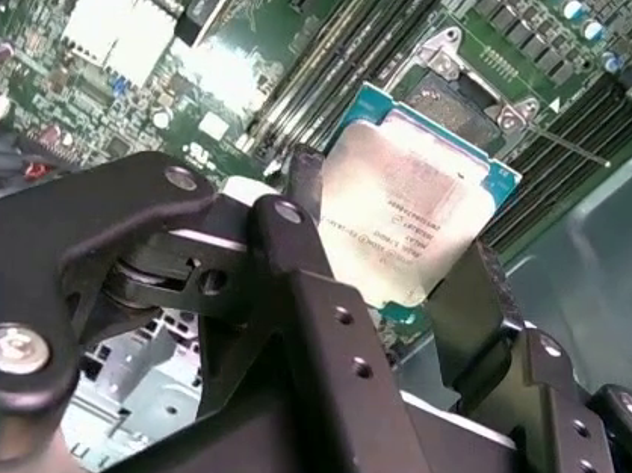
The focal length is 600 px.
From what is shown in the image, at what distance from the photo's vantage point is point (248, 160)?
0.337m

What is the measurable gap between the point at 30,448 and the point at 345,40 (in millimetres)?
268

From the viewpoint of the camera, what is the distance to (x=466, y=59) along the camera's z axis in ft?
0.991

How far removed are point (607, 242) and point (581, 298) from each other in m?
0.034

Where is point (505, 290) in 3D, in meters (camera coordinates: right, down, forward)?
(0.044, 0.013, 0.136)

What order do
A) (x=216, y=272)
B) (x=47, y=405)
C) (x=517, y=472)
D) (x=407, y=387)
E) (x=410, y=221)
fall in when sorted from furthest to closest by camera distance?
1. (x=407, y=387)
2. (x=410, y=221)
3. (x=216, y=272)
4. (x=517, y=472)
5. (x=47, y=405)

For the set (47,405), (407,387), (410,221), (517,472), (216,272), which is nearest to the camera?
(47,405)

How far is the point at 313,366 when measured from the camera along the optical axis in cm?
7.5

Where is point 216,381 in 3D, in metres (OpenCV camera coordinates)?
(-0.017, 0.025, 0.102)

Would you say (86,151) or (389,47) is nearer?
(389,47)

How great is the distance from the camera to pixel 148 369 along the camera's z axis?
0.326 metres

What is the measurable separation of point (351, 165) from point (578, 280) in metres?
0.210

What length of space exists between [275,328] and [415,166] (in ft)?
0.215

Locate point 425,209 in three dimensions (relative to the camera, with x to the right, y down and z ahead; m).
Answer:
(0.027, -0.006, 0.145)

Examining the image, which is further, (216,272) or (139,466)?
(216,272)

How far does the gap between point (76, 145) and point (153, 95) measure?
58 millimetres

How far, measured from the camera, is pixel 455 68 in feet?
0.991

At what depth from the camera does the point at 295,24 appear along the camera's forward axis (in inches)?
11.89

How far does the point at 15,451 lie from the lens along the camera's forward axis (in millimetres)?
62

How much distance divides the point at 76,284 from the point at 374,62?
0.248 m

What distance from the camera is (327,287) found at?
0.300 feet

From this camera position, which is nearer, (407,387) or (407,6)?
(407,6)

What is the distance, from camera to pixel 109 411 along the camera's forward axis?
0.343 m
